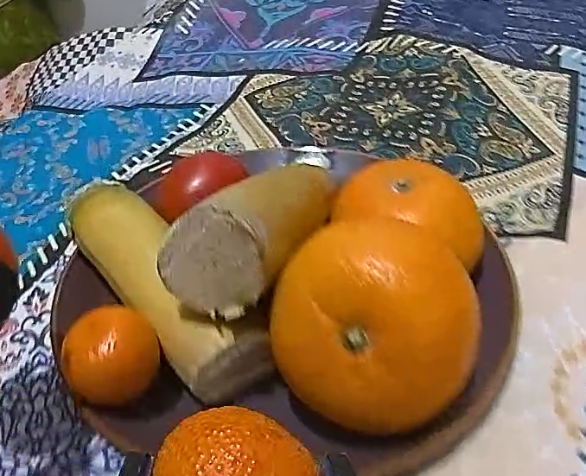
[request] Compute the depth of the point at (x=387, y=45) in camera coordinates. In centimeters, please. Roughly is fine.
[reply] Approx. 39 cm.
[request] Which one is more distant from the lens: the point at (x=231, y=131) or the point at (x=60, y=69)?
[reply] The point at (x=60, y=69).
[request] Does the point at (x=254, y=241) fall at a range of less than 12 cm from the camera? Answer yes or no.
[reply] No.
